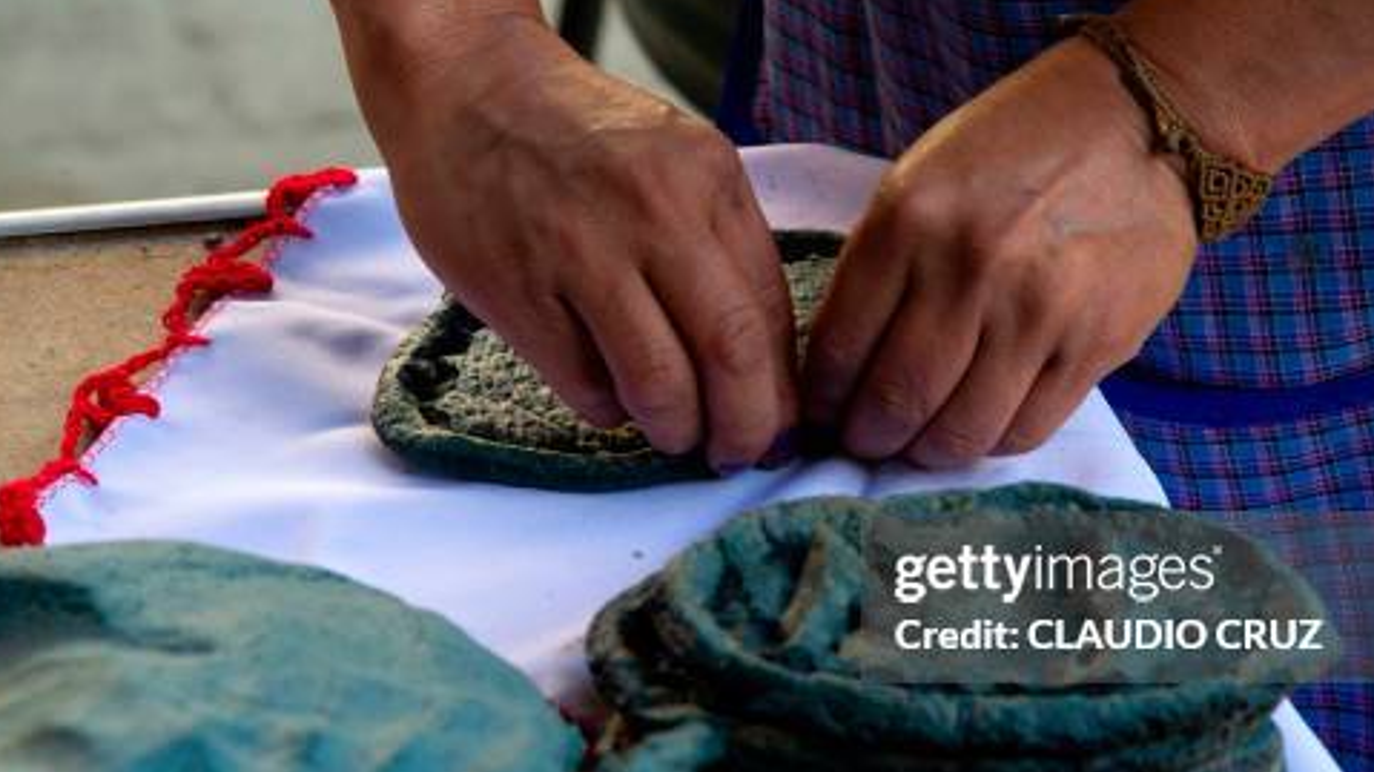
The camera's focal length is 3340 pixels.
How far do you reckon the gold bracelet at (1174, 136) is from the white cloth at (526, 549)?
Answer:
About 17.2cm.
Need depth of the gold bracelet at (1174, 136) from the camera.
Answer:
About 75.1cm.
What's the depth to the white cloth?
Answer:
About 73.9cm.
